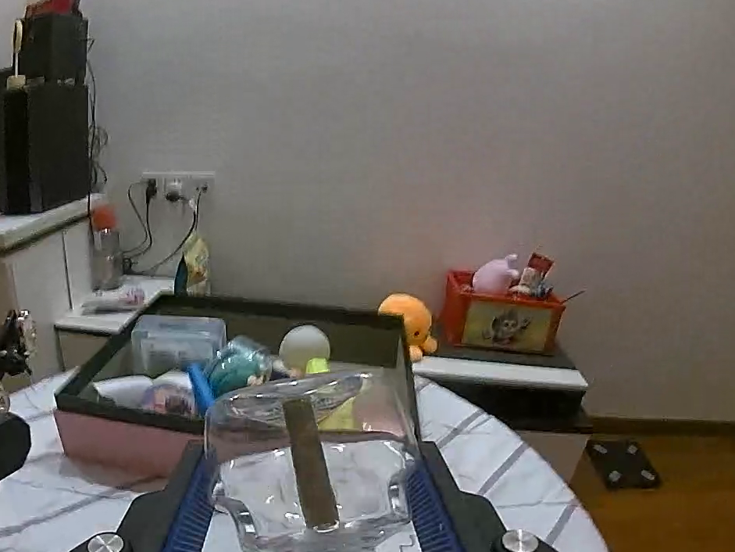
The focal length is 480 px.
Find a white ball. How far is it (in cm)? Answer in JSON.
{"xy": [302, 342], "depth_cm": 42.4}
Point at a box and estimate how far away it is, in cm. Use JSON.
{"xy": [137, 444], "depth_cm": 33.5}
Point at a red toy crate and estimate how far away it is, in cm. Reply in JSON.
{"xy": [519, 324], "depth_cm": 124.7}
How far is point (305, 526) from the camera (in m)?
0.092
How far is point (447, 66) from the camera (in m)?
1.183
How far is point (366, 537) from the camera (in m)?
0.092
